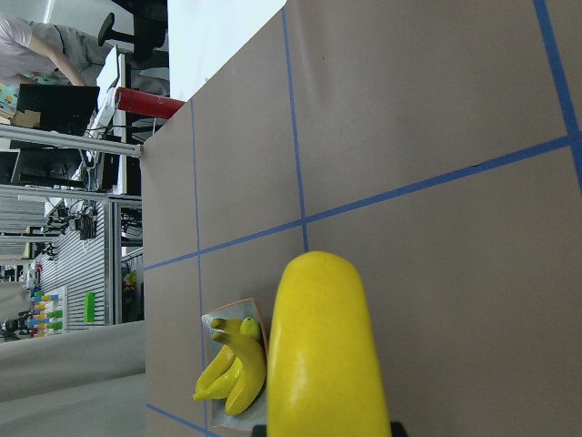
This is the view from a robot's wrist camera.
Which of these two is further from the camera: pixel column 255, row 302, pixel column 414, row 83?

Pixel column 255, row 302

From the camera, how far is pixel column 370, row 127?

Approximately 59 centimetres

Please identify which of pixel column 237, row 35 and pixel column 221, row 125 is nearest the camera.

Pixel column 221, row 125

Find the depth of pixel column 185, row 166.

Approximately 109 centimetres

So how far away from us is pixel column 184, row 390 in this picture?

Approximately 105 centimetres

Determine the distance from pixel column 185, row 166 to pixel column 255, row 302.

Approximately 53 centimetres

